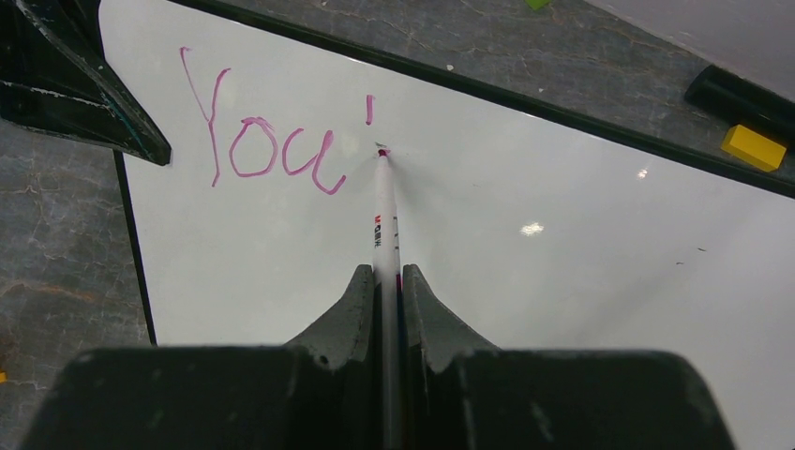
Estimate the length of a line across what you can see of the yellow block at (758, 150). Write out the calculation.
Actual size ≈ 5.6 cm
Edge pixels: (726, 134), (780, 161)
Apparent size = √((780 - 726)² + (161 - 134)²) = 60 px
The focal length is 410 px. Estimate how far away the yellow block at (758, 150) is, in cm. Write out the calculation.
Distance = focal length · actual size / apparent size = 410 · 5.6 / 60 = 38.3 cm
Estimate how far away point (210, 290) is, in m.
0.279
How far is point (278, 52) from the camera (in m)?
0.180
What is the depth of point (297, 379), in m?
0.033
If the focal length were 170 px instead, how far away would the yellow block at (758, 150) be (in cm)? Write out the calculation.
Distance = focal length · actual size / apparent size = 170 · 5.6 / 60 = 15.9 cm
